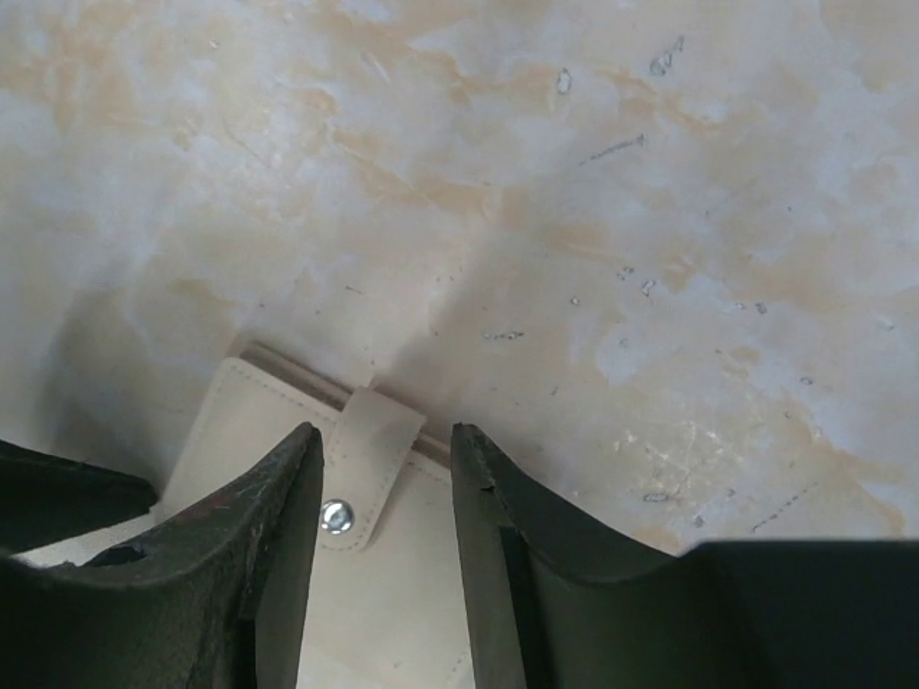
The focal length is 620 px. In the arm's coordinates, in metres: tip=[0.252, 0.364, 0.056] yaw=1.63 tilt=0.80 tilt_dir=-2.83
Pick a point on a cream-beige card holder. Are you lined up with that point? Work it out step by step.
Cream-beige card holder: pixel (385, 632)
Where the gripper would land if it went straight down: (412, 413)
Gap right in the image ≈ -0.008 m
Gap up in the image ≈ -0.065 m
Image right, in the arm's axes = (cos(yaw), sin(yaw)) = (cos(1.63), sin(1.63)) = (-0.059, 0.998)
Image up, in the arm's axes = (-sin(yaw), cos(yaw)) = (-0.998, -0.059)
Move = gap right × image right + gap up × image up = -0.008 × (-0.059, 0.998) + (-0.065) × (-0.998, -0.059) = (0.065, -0.004) m
New position = tip + move = (0.252, 0.364) + (0.065, -0.004) = (0.317, 0.360) m
Length of the move = √(0.065² + (-0.004)²) = 0.065 m
Lined up (within 0.02 m)? 0.065 ≥ 0.02, so no
